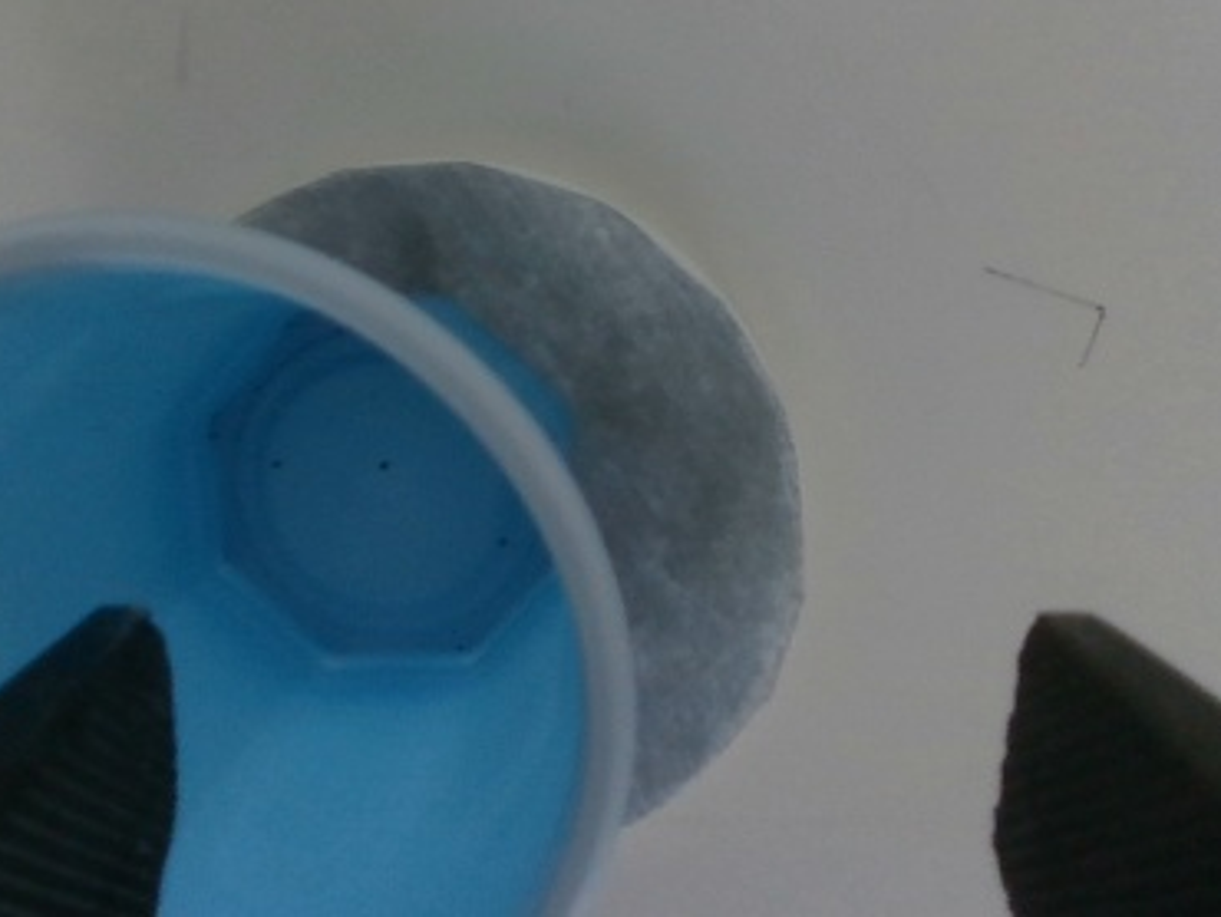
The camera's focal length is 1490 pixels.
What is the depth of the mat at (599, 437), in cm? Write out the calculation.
True size ≈ 8.1 cm
Opposite edges: (419, 165), (768, 694)
Size in the image = √((768 - 419)² + (694 - 165)²) = 634 px
Distance from the camera = focal length · true size / size in the image = 1490 · 8.1 / 634 = 19.0 cm
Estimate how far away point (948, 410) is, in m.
0.186
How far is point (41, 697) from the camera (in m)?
0.098
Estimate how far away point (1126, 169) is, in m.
0.180
